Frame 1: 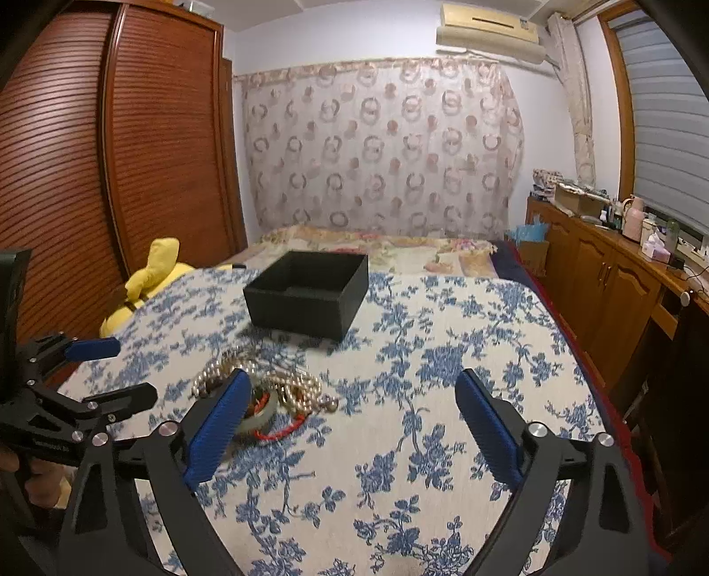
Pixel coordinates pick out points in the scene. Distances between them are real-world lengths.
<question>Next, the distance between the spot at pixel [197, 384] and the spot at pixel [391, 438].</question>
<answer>Around 20.8 cm.</answer>
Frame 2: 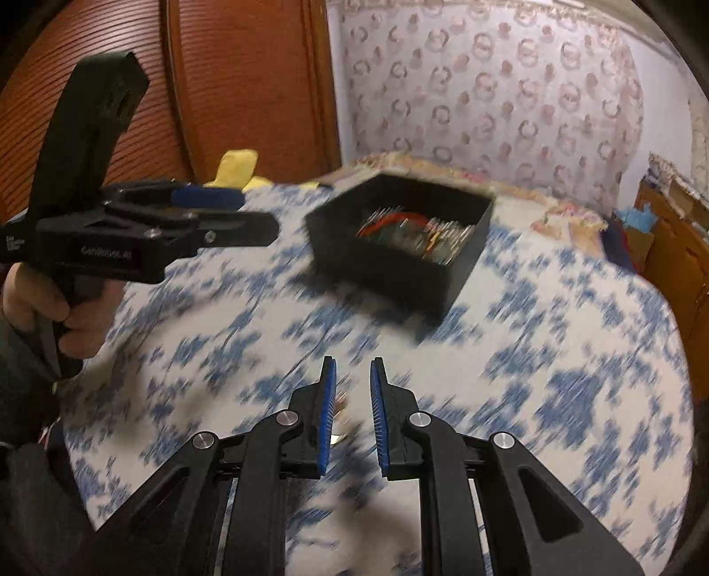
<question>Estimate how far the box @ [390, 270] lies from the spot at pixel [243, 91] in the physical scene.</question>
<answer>Around 106.4 cm.</answer>
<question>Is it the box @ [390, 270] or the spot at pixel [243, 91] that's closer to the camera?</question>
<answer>The box @ [390, 270].</answer>
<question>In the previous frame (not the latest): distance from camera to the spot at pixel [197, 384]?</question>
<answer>Around 25.3 cm.</answer>
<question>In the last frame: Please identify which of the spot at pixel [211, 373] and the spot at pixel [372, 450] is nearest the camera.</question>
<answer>The spot at pixel [372, 450].</answer>
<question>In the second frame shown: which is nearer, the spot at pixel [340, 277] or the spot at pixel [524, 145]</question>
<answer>The spot at pixel [340, 277].</answer>
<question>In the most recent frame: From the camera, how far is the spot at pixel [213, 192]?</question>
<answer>Around 18.0 cm.</answer>
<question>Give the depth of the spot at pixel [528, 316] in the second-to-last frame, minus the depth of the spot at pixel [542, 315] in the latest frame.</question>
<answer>14.0 cm.</answer>
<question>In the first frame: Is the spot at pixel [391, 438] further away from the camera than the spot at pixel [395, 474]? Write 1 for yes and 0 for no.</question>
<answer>1</answer>
